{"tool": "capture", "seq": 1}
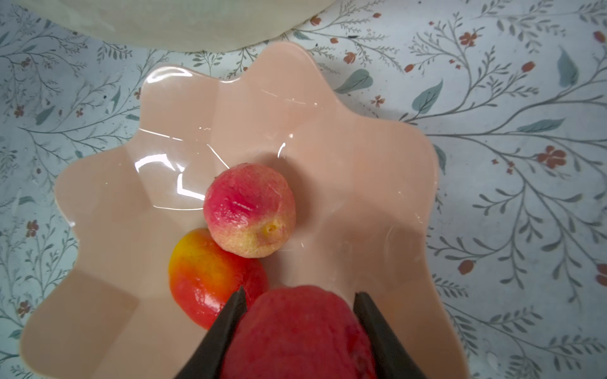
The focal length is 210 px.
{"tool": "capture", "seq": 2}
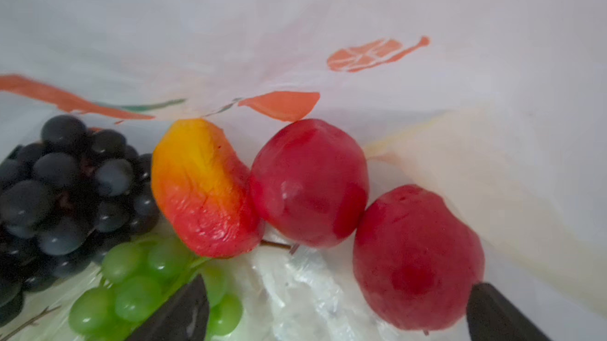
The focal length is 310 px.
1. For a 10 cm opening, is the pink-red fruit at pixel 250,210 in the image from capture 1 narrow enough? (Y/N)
Y
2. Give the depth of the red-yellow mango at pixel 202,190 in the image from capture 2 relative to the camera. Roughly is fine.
I'd say 16 cm.
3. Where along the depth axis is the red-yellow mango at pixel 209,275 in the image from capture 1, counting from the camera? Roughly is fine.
Its depth is about 14 cm.
